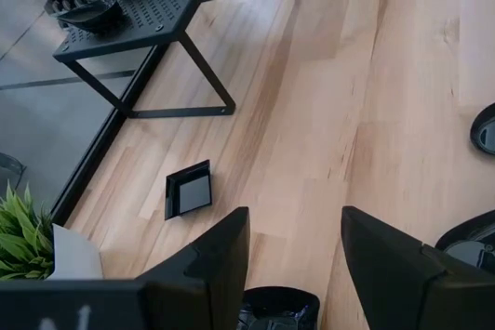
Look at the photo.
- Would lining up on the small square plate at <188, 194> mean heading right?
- no
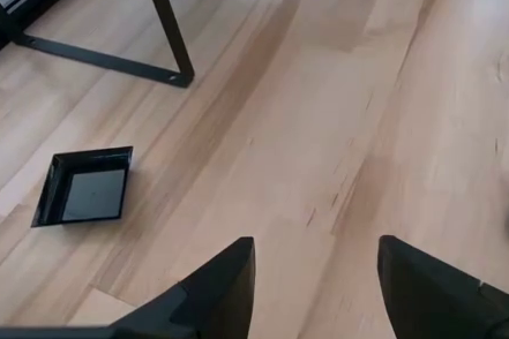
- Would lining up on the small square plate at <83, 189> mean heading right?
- no
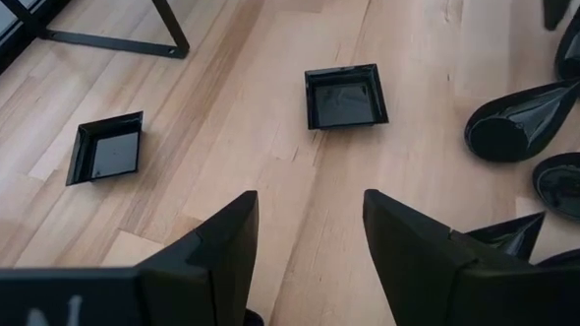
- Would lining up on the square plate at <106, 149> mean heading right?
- no
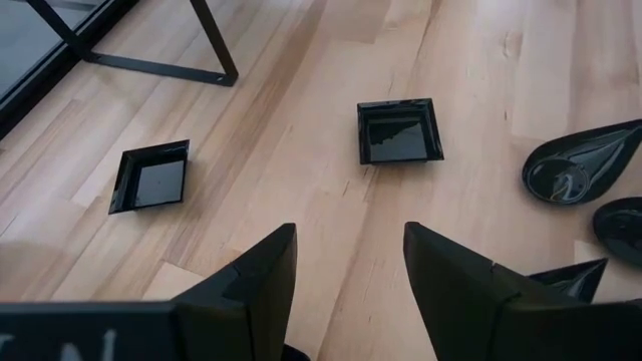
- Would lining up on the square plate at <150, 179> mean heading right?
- no
